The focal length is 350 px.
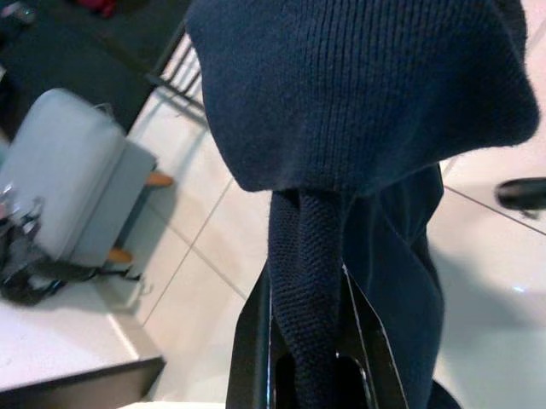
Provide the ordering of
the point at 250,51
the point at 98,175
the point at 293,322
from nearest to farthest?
the point at 293,322 < the point at 250,51 < the point at 98,175

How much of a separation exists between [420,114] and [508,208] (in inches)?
33.80

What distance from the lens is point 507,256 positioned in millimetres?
752

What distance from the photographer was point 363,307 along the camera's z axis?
73mm

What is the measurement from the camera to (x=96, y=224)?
1050mm

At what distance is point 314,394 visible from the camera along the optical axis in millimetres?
62

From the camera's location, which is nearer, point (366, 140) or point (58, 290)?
point (366, 140)

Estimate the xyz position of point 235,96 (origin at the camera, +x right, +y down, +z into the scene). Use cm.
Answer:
(-1.0, -2.8, 9.2)

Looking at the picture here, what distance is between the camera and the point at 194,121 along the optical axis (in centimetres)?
126.6

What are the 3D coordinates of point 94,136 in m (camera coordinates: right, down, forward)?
(-0.508, -0.184, 0.974)

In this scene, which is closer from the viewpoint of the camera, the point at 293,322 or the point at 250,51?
the point at 293,322

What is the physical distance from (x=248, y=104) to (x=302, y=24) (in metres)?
0.023

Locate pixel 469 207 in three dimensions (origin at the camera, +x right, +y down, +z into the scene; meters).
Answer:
(0.450, 0.012, 0.803)

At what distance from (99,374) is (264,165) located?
1072mm

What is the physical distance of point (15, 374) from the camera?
0.833m

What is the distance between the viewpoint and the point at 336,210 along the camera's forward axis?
2.66 inches

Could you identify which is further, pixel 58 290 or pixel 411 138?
pixel 58 290

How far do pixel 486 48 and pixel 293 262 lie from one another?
0.056 meters

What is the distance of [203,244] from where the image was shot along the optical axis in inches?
43.95

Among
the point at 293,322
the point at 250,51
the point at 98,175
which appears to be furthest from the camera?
the point at 98,175

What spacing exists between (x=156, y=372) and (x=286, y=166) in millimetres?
1190

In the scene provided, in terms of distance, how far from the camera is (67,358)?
3.044ft
